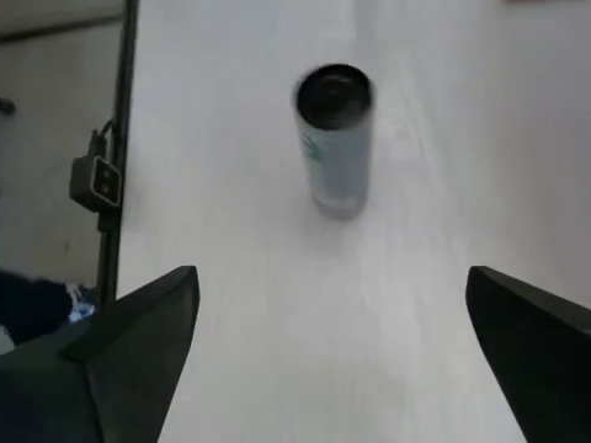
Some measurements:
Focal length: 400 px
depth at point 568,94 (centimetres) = 42.2
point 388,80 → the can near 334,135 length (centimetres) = 23.1
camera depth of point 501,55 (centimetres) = 45.1
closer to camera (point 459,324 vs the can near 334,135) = can near 334,135
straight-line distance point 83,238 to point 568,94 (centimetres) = 145.5
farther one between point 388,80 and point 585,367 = point 388,80
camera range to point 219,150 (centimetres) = 45.7
